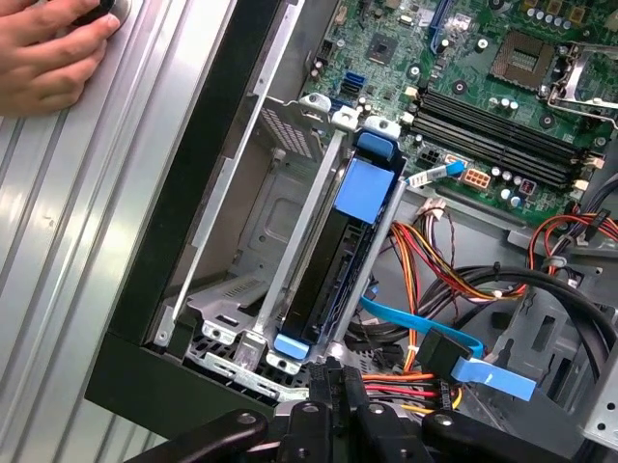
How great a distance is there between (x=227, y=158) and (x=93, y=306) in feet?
0.911

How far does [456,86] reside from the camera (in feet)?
1.038

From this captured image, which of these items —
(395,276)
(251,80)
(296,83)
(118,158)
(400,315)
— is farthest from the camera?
(118,158)

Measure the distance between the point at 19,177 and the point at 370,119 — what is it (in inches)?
14.44

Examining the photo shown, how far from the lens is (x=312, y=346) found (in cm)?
19.2

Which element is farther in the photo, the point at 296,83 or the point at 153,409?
the point at 296,83

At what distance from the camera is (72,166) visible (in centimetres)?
36.8

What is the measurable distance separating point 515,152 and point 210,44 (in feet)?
0.938

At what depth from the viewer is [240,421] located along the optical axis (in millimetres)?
103

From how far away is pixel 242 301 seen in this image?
0.240m

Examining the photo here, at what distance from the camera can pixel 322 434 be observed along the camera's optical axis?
0.314 feet

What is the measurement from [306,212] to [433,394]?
101mm

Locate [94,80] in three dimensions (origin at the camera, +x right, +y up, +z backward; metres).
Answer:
(-0.207, 0.151, -0.365)

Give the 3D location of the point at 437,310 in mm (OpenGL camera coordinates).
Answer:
(93, -53, -275)

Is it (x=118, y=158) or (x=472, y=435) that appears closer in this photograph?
(x=472, y=435)

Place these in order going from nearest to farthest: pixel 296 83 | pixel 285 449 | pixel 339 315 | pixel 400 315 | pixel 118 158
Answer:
1. pixel 285 449
2. pixel 339 315
3. pixel 400 315
4. pixel 296 83
5. pixel 118 158

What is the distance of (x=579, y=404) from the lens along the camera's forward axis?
0.708 feet

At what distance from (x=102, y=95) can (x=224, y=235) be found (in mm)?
205

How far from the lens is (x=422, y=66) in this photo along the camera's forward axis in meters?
0.320

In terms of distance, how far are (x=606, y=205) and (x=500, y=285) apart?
11.4cm

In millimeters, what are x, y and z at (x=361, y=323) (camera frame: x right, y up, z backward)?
(37, -62, -271)

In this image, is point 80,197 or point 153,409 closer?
point 153,409

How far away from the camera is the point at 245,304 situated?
0.238 metres
